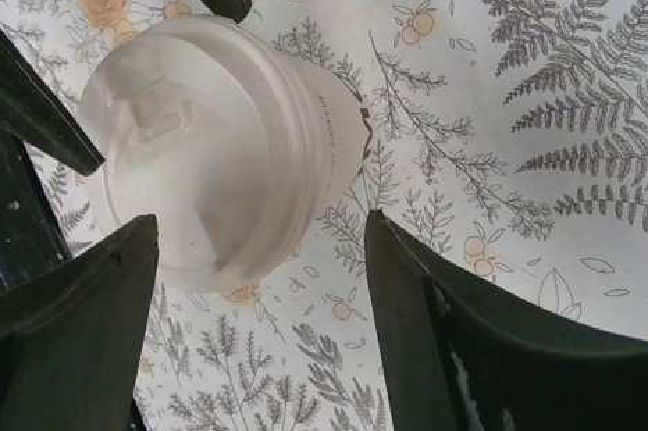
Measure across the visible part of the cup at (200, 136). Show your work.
True size ~ 8.3 cm
Endpoints: (108, 56), (305, 228)
Size in the image = sqrt((305 - 108)**2 + (228 - 56)**2) = 262 px
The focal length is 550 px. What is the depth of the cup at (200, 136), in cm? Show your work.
Distance from the camera = focal length * true size / size in the image = 550 * 8.3 / 262 = 17.4 cm
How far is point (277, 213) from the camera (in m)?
0.158
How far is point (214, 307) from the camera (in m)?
0.323
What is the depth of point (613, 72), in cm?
21.9
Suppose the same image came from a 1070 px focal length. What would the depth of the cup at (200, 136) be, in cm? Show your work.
Distance from the camera = focal length * true size / size in the image = 1070 * 8.3 / 262 = 33.9 cm
